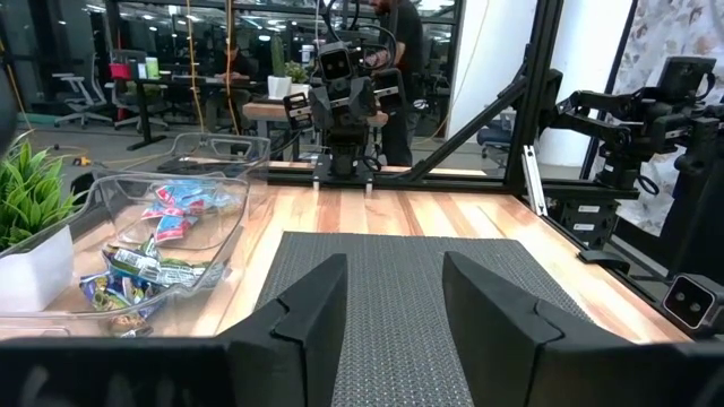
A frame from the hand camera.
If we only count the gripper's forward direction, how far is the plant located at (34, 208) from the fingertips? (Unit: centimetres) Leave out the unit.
21.1
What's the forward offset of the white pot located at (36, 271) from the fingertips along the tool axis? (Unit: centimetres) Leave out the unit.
19.8
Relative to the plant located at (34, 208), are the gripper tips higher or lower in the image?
lower
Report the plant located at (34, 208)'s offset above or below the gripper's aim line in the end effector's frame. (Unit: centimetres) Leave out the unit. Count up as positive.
-5.8
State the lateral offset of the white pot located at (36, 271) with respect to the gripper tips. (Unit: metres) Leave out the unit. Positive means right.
-0.315
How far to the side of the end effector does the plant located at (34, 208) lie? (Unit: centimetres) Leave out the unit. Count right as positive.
-31.1
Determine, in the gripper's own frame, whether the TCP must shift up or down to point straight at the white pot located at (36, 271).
down
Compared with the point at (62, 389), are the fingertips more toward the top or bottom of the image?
top
